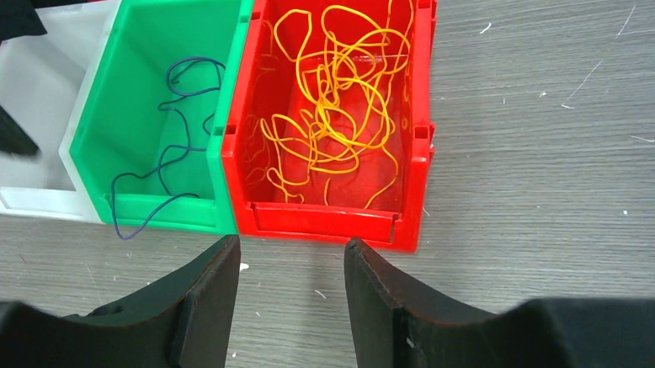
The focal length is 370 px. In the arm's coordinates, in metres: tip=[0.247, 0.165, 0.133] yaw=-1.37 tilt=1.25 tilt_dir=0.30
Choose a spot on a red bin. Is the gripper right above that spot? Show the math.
Red bin: at (327, 217)
Where the gripper would land: (340, 284)
Offset right in the picture ≈ 0.001 m
Offset up in the picture ≈ 0.035 m
Picture right, in the arm's axes = (cos(yaw), sin(yaw)) = (cos(-1.37), sin(-1.37)) = (0.199, -0.980)
Picture up, in the arm's axes = (-sin(yaw), cos(yaw)) = (0.980, 0.199)
Move = offset right × picture right + offset up × picture up = 0.001 × (0.199, -0.980) + 0.035 × (0.980, 0.199) = (0.034, 0.006) m
Target = tip + move = (0.247, 0.165) + (0.034, 0.006) = (0.281, 0.171) m
Distance to move = √(0.034² + 0.006²) = 0.035 m
Lined up (within 0.02 m)? 0.035 ≥ 0.02, so no
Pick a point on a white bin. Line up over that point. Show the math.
White bin: at (42, 73)
Where the gripper would land: (340, 284)
Offset right in the picture ≈ -0.271 m
Offset up in the picture ≈ 0.203 m
Picture right, in the arm's axes = (cos(yaw), sin(yaw)) = (cos(-1.37), sin(-1.37)) = (0.199, -0.980)
Picture up, in the arm's axes = (-sin(yaw), cos(yaw)) = (0.980, 0.199)
Move = offset right × picture right + offset up × picture up = -0.271 × (0.199, -0.980) + 0.203 × (0.980, 0.199) = (0.145, 0.306) m
Target = tip + move = (0.247, 0.165) + (0.145, 0.306) = (0.392, 0.471) m
Distance to move = √(0.145² + 0.306²) = 0.339 m
Already lined up (within 0.02 m)? 0.339 ≥ 0.02, so no
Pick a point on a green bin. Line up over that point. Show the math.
Green bin: at (171, 27)
Where the gripper would land: (340, 284)
Offset right in the picture ≈ -0.123 m
Offset up in the picture ≈ 0.211 m
Picture right, in the arm's axes = (cos(yaw), sin(yaw)) = (cos(-1.37), sin(-1.37)) = (0.199, -0.980)
Picture up, in the arm's axes = (-sin(yaw), cos(yaw)) = (0.980, 0.199)
Move = offset right × picture right + offset up × picture up = -0.123 × (0.199, -0.980) + 0.211 × (0.980, 0.199) = (0.182, 0.163) m
Target = tip + move = (0.247, 0.165) + (0.182, 0.163) = (0.429, 0.328) m
Distance to move = √(0.182² + 0.163²) = 0.244 m
Already lined up (within 0.02 m)? 0.244 ≥ 0.02, so no
